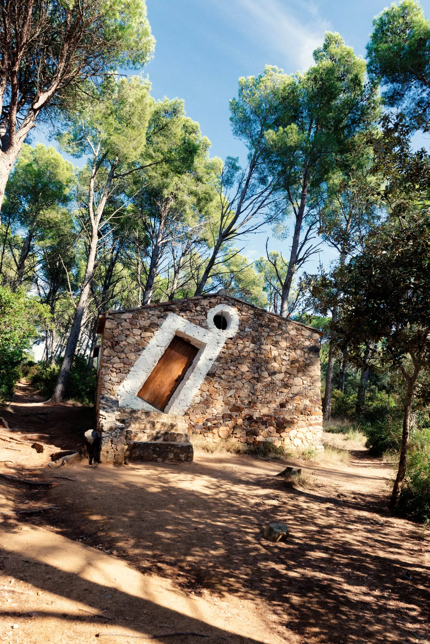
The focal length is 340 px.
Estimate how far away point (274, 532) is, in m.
4.387
